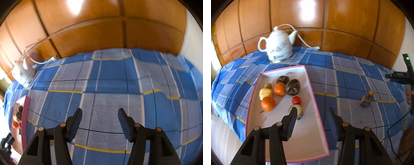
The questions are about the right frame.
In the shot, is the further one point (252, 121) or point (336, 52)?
point (336, 52)

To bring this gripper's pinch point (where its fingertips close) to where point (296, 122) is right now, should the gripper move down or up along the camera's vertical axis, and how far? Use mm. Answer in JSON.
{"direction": "down", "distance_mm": 47}

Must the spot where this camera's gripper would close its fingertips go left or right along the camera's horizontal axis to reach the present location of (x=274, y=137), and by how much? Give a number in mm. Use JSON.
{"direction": "left", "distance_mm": 33}

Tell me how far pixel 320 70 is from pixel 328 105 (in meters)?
0.169

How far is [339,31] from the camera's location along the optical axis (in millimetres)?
383

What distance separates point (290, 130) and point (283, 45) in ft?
1.228

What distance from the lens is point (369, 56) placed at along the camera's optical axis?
0.463 m

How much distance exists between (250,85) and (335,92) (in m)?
0.344

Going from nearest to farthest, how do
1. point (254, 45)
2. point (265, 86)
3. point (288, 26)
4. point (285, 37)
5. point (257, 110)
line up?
point (257, 110) < point (265, 86) < point (285, 37) < point (288, 26) < point (254, 45)

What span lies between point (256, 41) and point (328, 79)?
0.682 meters

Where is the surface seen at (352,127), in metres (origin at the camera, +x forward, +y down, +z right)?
(0.067, 0.041, 0.042)

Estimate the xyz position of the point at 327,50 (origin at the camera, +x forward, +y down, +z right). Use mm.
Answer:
(503, -273, 114)

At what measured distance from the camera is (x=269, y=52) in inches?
13.06

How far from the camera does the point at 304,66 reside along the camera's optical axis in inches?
11.15

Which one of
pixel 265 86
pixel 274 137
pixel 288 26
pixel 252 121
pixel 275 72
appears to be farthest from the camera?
pixel 288 26

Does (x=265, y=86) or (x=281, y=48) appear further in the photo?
(x=281, y=48)

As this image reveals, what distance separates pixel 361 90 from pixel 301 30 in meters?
0.502

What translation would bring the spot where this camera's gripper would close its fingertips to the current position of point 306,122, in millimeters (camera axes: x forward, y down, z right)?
(46, 48, -14)

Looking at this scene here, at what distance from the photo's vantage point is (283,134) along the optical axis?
0.063m

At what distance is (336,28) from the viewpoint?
37.0cm

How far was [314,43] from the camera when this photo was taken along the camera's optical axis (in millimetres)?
475

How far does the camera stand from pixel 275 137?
0.174ft

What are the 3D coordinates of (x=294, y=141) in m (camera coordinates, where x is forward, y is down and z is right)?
(0.143, 0.119, -0.039)

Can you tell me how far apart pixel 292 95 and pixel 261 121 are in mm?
120

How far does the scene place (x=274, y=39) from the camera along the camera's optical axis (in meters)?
0.292

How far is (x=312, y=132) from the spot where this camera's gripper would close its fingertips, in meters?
0.073

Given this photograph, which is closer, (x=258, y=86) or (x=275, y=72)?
(x=258, y=86)
